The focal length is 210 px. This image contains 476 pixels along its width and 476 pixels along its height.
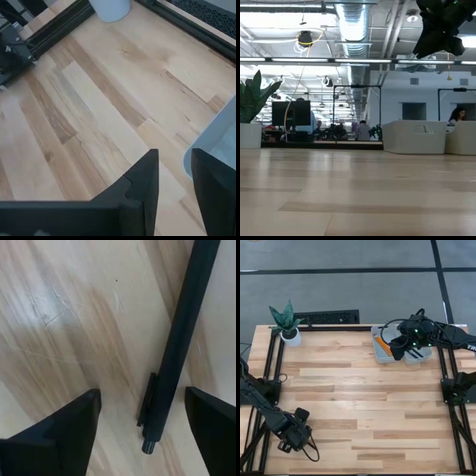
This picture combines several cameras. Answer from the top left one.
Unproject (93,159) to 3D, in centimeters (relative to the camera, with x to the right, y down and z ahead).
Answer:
(-4.4, 7.8, 41.1)

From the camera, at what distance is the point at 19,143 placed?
509 millimetres

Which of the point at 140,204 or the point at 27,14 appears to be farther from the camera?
the point at 27,14

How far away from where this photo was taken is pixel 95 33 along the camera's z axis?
574 mm

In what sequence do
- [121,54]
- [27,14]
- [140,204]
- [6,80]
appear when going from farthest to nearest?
1. [27,14]
2. [6,80]
3. [121,54]
4. [140,204]

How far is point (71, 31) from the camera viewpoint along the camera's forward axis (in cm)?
62.2

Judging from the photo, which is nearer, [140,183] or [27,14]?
[140,183]

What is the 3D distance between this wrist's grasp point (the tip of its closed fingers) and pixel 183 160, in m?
0.166

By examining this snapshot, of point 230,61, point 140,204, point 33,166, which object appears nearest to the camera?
point 140,204

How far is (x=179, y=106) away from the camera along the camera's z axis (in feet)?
1.250

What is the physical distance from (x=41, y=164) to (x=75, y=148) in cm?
8.1

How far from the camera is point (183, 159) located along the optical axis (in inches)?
10.19

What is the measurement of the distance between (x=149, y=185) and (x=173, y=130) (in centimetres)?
31.2

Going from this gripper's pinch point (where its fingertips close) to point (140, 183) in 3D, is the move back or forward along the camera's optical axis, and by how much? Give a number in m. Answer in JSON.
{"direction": "back", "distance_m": 0.037}

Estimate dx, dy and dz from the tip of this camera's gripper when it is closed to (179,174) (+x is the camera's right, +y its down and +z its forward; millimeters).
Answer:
(69, 72, 225)

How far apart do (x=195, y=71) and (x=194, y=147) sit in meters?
0.192

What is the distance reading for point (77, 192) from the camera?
395mm

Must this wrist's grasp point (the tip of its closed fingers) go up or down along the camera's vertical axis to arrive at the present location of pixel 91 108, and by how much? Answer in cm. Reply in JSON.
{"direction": "up", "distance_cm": 3.9}

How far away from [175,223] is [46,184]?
0.255 meters

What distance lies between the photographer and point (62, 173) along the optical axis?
0.427 m

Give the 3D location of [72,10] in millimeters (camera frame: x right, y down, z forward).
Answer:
(-126, -307, 634)

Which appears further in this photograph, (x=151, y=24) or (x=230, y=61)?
(x=151, y=24)

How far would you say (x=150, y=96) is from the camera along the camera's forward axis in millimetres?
418

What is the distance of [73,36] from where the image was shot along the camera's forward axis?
608mm

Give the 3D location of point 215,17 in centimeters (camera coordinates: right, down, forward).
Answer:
(37.2, -38.5, 76.4)

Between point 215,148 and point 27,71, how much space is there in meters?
0.521

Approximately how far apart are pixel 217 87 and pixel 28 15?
855 mm
